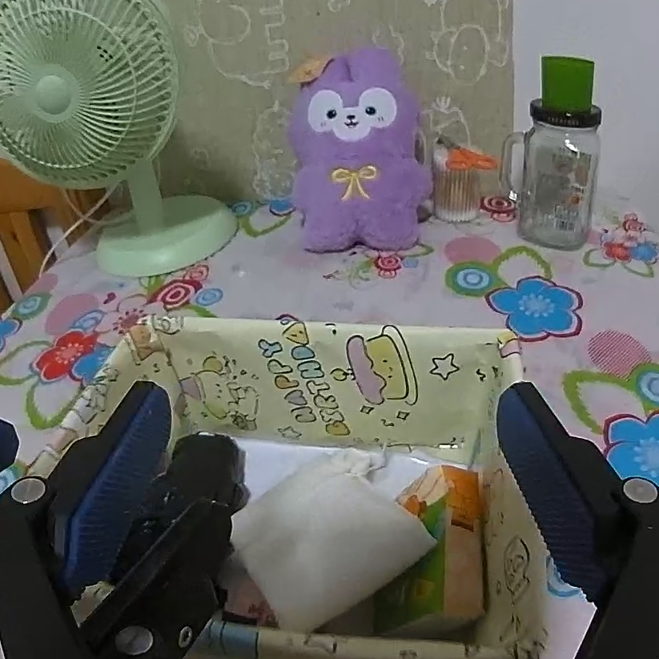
need width of the purple plush toy
Measure in centimetres. Don't use digits. twelve centimetres
Estimate the camera's range to the green fan. Measure in centimetres. Don't use digits. thirty-six centimetres
the depth at the white cloth pouch (centimetres)? Don't use digits. eighteen centimetres
For this photo, is the flowered table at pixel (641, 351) or the yellow cartoon-printed box closer to the camera? the yellow cartoon-printed box
